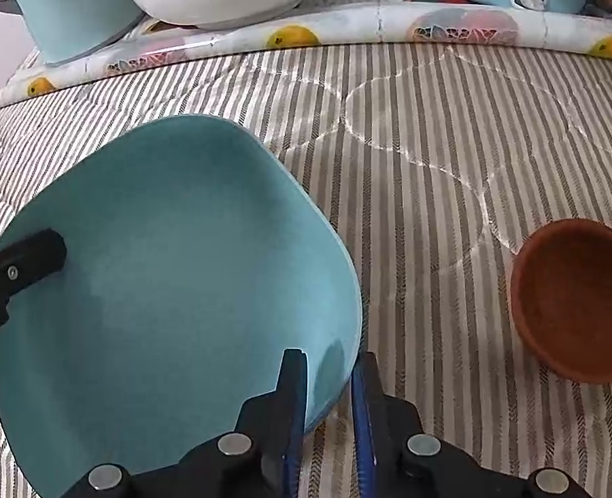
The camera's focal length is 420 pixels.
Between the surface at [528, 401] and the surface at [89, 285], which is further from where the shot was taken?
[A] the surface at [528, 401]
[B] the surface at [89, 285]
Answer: B
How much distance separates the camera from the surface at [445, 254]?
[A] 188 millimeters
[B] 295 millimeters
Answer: A
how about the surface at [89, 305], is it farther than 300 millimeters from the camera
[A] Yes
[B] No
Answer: B
